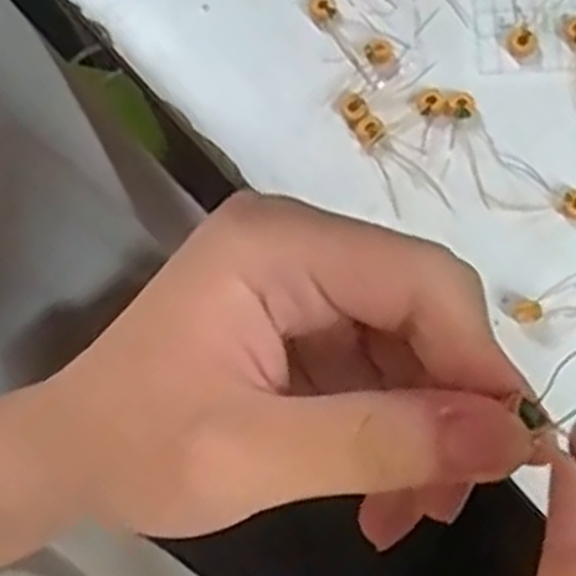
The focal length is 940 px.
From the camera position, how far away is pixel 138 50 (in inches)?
15.96

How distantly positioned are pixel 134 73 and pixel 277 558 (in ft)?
0.742

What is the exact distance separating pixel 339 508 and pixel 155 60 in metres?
0.219

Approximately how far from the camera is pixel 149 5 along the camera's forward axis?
407 mm

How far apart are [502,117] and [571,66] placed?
1.51 inches

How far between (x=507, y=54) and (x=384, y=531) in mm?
238

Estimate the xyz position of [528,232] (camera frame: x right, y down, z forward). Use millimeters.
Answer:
(95, -22, 363)

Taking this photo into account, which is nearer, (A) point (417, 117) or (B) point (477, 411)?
(B) point (477, 411)

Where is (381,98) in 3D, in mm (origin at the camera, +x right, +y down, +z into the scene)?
(39, -77, 383)

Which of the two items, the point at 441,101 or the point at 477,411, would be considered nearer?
the point at 477,411

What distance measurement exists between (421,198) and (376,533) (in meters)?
0.181

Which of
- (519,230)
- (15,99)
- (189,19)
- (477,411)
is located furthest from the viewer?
(15,99)

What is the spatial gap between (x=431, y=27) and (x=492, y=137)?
0.054 metres

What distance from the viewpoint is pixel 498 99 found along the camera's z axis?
38.0 centimetres

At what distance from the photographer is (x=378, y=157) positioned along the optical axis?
1.245ft

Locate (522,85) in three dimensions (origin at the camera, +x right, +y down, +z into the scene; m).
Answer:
(0.097, -0.084, 0.382)

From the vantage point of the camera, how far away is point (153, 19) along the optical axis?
0.406m

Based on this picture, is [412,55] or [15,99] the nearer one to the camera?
[412,55]

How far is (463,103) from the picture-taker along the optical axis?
37.8 centimetres

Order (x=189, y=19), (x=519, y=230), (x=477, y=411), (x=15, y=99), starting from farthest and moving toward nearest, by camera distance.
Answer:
(x=15, y=99), (x=189, y=19), (x=519, y=230), (x=477, y=411)

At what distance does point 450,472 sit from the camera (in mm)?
188

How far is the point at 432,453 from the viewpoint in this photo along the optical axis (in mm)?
189

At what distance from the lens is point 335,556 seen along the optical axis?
440 mm
